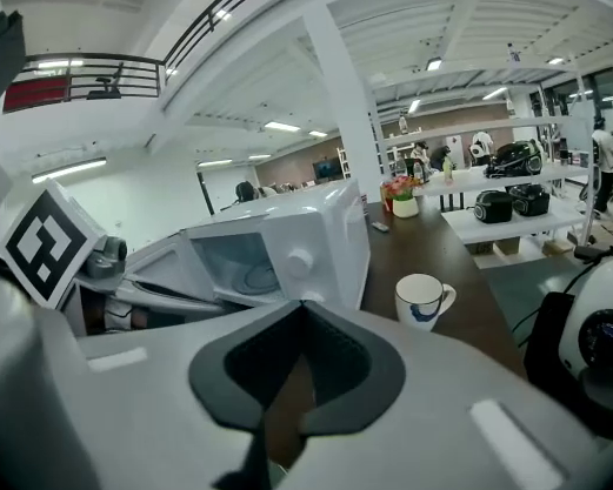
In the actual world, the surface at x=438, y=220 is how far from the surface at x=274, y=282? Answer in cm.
My estimate is 65.2cm.
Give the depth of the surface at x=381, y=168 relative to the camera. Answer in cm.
The camera is 112.2cm from the surface at x=381, y=168.
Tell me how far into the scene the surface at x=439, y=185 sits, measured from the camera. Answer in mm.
It's 1103mm away.
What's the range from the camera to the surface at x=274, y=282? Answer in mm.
It's 463mm away.
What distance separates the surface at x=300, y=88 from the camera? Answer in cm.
Estimated at 232.3cm.
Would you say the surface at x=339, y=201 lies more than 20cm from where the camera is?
yes
